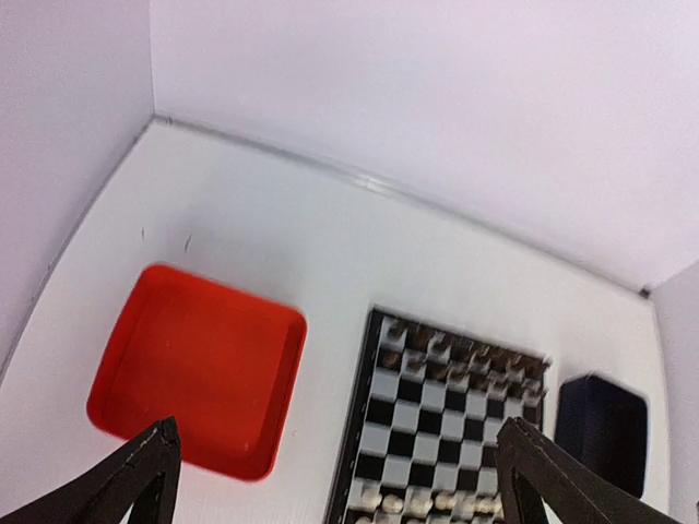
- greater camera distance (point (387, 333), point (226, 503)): point (387, 333)
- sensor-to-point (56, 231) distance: 38.1 centimeters
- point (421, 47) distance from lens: 40.6 centimeters
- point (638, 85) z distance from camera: 35.2 centimeters
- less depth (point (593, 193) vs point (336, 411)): point (336, 411)
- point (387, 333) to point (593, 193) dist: 43.6 centimeters
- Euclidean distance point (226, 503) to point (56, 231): 38.3 centimeters
